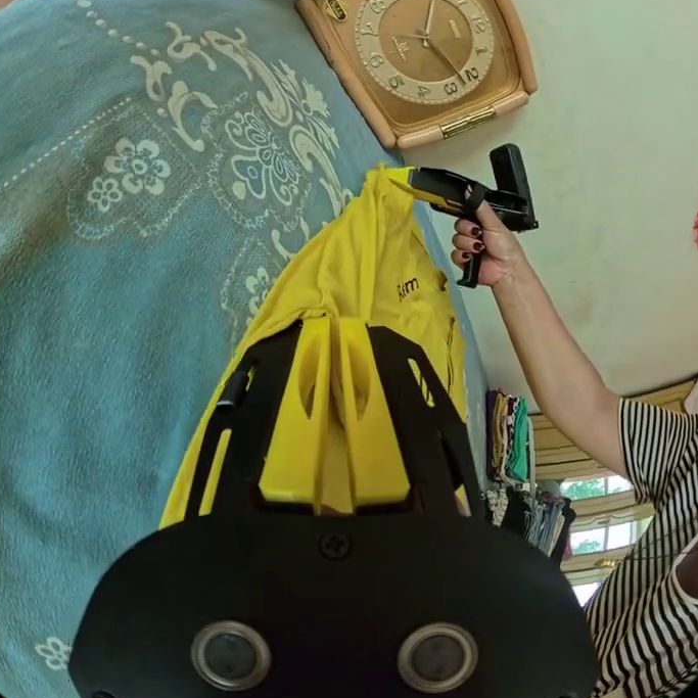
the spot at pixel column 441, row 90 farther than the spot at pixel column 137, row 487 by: 33.4 cm.
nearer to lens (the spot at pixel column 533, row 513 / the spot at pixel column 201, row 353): The spot at pixel column 201, row 353.
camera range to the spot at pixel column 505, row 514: 110.3 cm.
